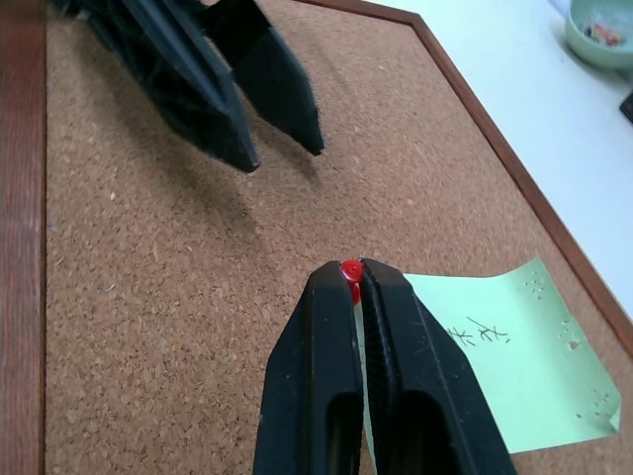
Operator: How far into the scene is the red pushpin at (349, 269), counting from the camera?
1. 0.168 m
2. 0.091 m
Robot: 2
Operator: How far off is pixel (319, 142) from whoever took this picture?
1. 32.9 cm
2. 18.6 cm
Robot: 2
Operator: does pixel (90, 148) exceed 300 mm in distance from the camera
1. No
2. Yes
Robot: 1
